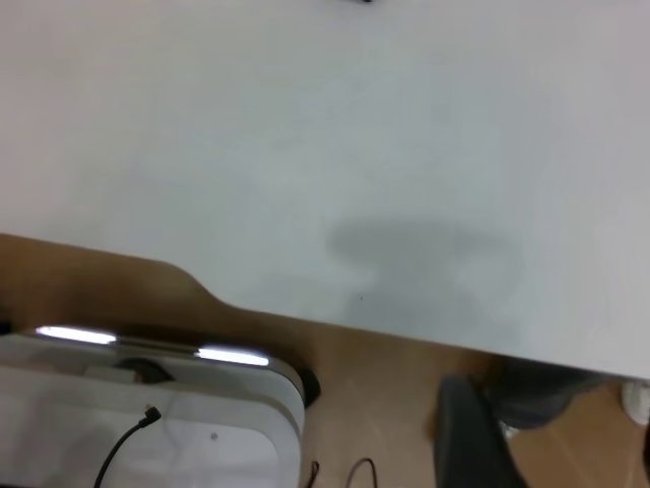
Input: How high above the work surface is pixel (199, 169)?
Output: It's 0.000 m up.
